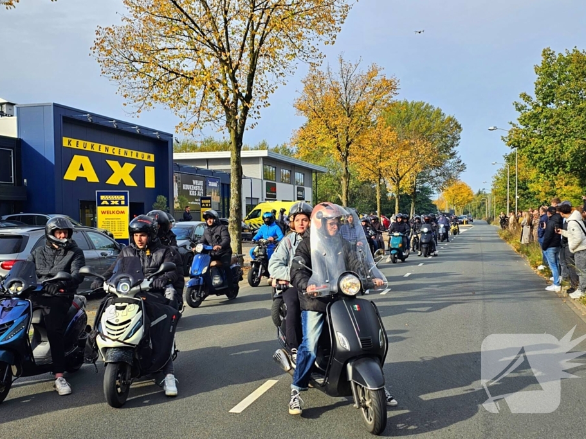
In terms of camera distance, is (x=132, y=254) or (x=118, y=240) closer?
(x=132, y=254)

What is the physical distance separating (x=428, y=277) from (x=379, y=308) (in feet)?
17.2

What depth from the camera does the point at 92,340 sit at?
549 cm

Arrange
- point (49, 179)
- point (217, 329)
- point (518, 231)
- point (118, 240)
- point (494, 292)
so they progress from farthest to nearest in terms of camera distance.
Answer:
point (518, 231) > point (49, 179) > point (118, 240) > point (494, 292) > point (217, 329)

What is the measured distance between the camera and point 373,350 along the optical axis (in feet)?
14.4

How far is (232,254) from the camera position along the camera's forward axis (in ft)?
37.4

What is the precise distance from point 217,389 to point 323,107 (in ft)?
85.7

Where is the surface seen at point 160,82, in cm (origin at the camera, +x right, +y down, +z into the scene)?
(-396, -410, 1717)

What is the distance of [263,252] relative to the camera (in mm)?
13141

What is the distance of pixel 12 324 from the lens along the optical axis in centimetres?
507

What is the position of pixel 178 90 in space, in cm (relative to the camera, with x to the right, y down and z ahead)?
(-345, -390, 1730)

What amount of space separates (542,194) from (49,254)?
158 ft

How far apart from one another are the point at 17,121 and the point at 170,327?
23091 mm

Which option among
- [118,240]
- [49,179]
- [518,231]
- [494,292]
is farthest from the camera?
[518,231]

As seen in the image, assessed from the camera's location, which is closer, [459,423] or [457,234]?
[459,423]

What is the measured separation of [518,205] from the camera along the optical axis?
212 feet

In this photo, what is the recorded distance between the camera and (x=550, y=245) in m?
12.3

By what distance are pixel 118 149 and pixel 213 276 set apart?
21824 mm

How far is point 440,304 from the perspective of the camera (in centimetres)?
1062

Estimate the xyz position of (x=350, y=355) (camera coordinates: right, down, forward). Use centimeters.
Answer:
(44, 103, 433)

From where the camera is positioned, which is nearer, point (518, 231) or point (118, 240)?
point (118, 240)

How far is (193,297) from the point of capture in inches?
414

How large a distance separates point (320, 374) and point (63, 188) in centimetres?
2375
